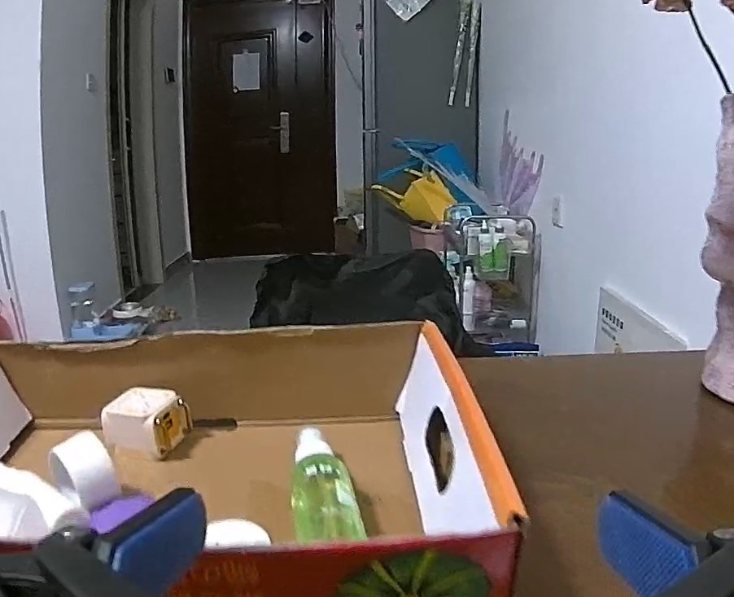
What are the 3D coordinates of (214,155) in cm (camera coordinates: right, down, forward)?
(-118.6, -111.3, 452.9)

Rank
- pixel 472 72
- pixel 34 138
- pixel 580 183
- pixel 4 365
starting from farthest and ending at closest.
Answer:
pixel 472 72
pixel 34 138
pixel 580 183
pixel 4 365

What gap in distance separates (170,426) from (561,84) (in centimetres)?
162.4

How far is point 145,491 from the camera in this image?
329 millimetres

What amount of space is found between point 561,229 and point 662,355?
125.3cm

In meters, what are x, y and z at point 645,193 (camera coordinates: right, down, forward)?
(0.582, -0.231, 1.172)

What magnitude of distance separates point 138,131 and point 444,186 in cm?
227.8

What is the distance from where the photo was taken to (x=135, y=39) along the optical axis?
11.864ft

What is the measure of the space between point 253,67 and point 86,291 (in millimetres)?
2439

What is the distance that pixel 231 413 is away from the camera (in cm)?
40.7

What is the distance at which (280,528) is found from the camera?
0.293 metres

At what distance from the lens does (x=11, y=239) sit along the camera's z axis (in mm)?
2428

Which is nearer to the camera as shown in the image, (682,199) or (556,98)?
(682,199)

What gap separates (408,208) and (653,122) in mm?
1536

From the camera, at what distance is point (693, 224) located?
3.224ft

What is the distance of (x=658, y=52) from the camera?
105.0 cm

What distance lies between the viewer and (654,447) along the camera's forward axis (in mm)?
360

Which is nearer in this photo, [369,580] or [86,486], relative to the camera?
[369,580]

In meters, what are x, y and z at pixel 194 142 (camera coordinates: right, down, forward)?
(-1.348, -1.220, 4.494)

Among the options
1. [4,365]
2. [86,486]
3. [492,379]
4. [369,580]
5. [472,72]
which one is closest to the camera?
[369,580]

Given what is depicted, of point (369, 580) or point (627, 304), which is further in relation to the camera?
point (627, 304)

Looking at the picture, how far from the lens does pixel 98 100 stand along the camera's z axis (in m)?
2.984

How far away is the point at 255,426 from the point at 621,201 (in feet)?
3.759
